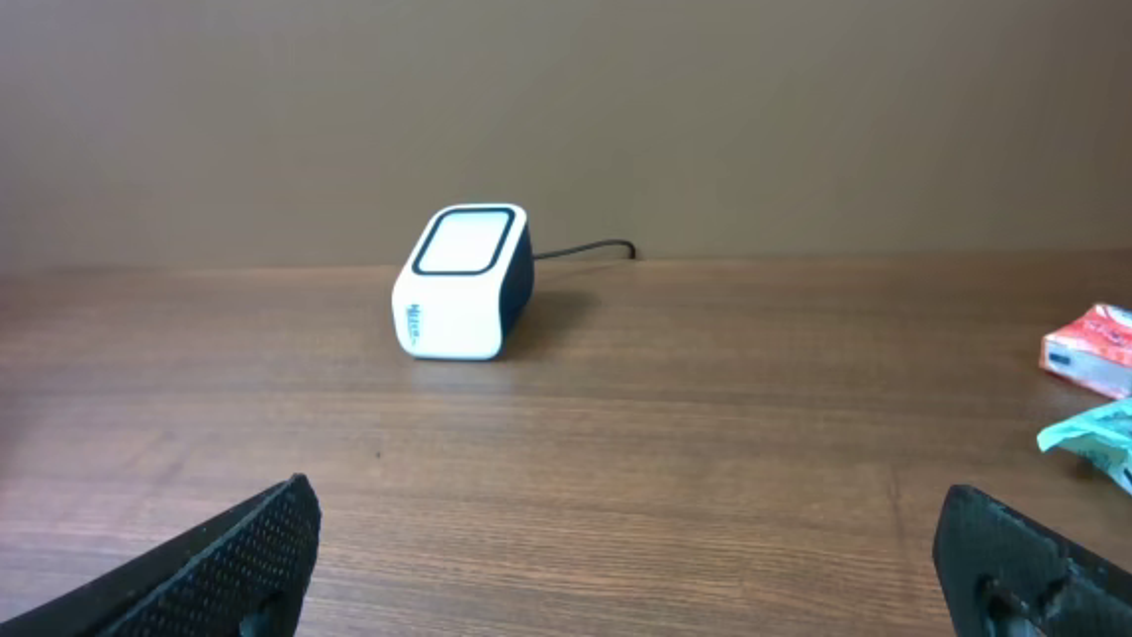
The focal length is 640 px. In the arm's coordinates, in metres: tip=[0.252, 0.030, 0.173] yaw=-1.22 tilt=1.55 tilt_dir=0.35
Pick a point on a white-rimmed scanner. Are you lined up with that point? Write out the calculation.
White-rimmed scanner: pixel (464, 283)
Spot straight below the gripper: below the image
Offset right in the image ≈ -0.136 m
Offset up in the image ≈ 0.361 m
Image right, in the arm's axes = (cos(yaw), sin(yaw)) = (cos(-1.22), sin(-1.22)) = (0.344, -0.939)
Image up, in the arm's axes = (-sin(yaw), cos(yaw)) = (0.939, 0.344)
Move = offset right × image right + offset up × image up = -0.136 × (0.344, -0.939) + 0.361 × (0.939, 0.344) = (0.292, 0.252) m
Target = tip + move = (0.252, 0.030) + (0.292, 0.252) = (0.544, 0.282) m
Distance to move = √(0.292² + 0.252²) = 0.386 m
Lined up (within 0.02 m)? 0.386 ≥ 0.02, so no
